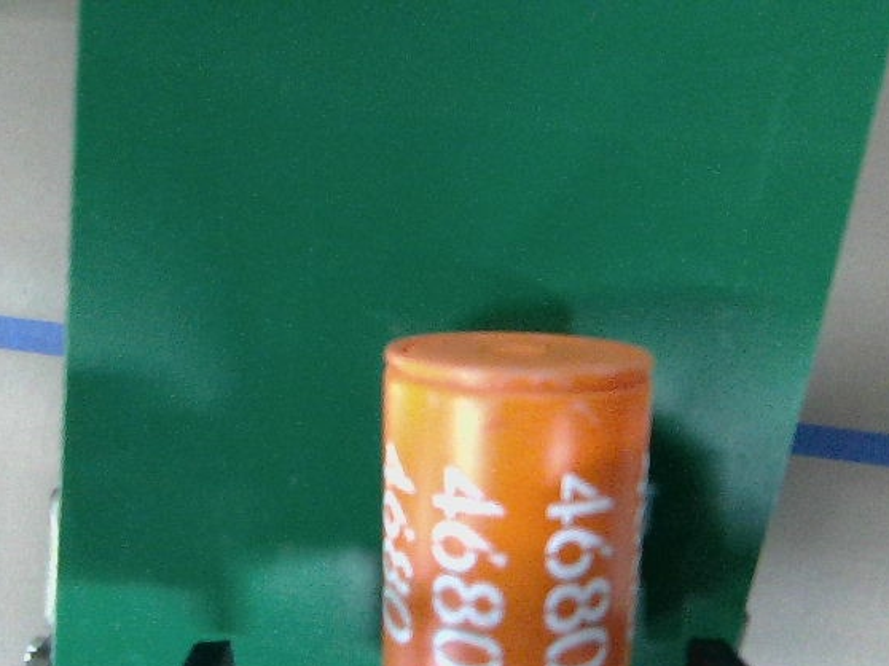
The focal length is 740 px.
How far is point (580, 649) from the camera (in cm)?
12.0
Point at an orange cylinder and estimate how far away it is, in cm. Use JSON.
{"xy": [515, 542], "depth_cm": 11.5}
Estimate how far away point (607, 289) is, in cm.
14.4
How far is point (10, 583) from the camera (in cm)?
23.9
